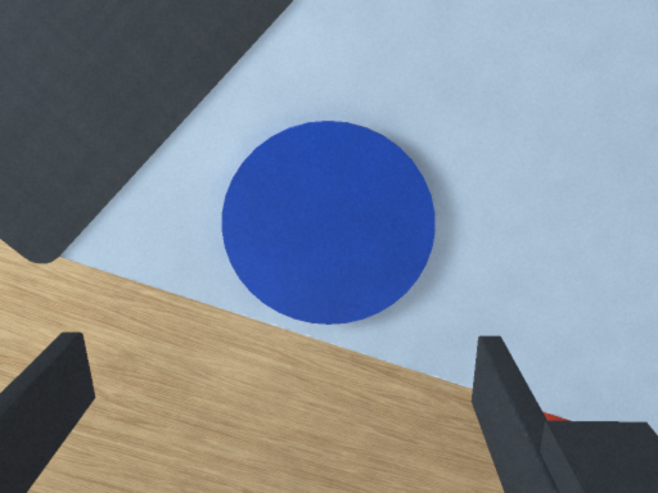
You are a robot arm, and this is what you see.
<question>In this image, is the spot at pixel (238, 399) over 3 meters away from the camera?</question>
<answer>no</answer>
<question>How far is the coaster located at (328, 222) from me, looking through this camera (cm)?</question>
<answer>21.5 centimeters</answer>
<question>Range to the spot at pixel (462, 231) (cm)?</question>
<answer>22.0 centimeters</answer>
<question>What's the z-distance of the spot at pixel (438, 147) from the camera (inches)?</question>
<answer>8.2 inches</answer>
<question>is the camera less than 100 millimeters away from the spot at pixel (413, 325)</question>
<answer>no</answer>
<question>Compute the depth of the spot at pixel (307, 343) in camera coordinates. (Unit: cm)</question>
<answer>102.9 centimeters</answer>
